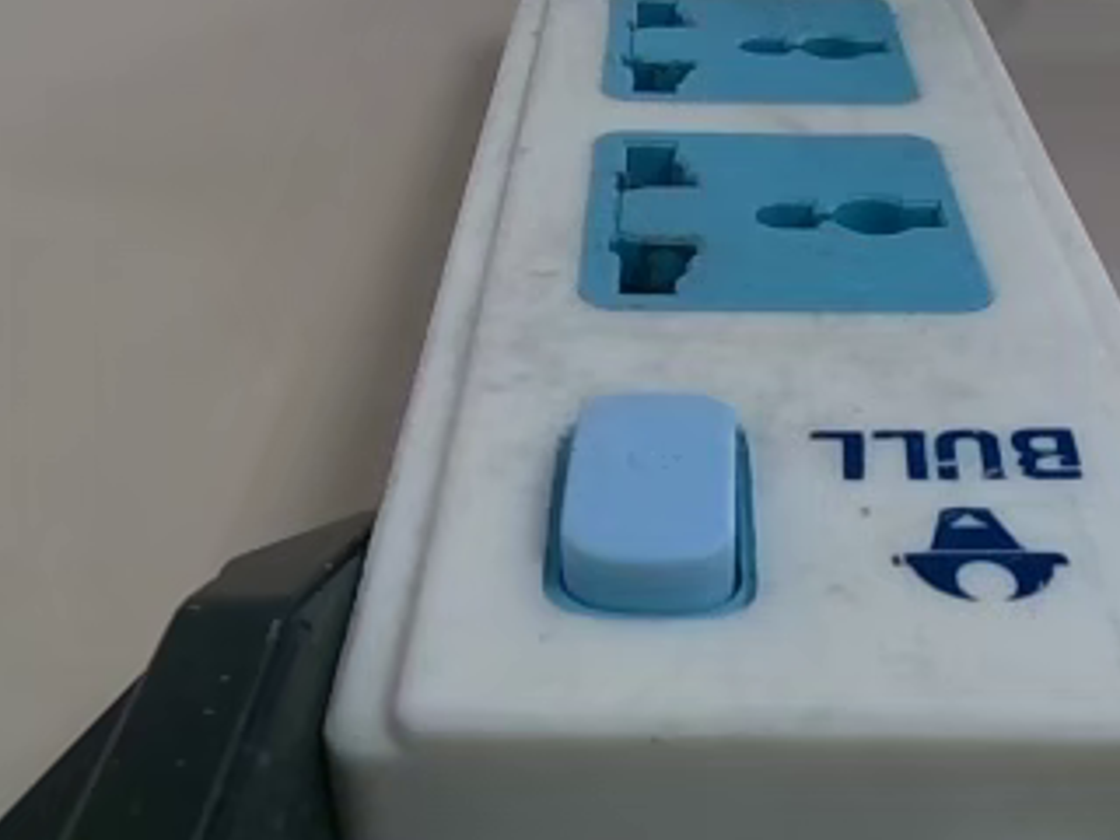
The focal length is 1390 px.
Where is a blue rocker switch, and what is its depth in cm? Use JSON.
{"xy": [656, 512], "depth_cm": 8.3}
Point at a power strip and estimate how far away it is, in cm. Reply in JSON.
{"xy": [810, 642], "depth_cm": 7.9}
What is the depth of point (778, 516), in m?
0.088
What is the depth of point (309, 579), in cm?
8.2
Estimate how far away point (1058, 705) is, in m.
0.076
